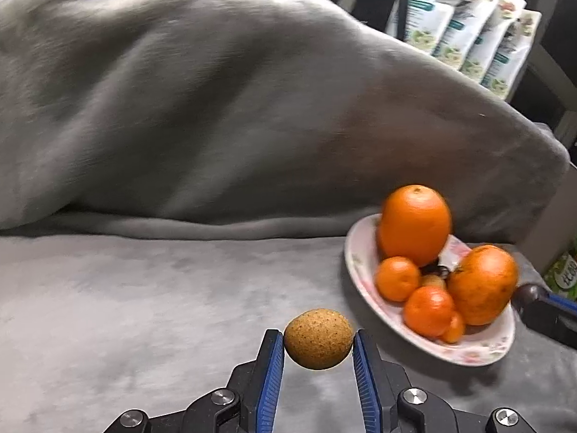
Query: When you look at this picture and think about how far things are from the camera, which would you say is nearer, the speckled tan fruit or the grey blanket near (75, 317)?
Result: the speckled tan fruit
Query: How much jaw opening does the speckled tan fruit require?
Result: around 27 millimetres
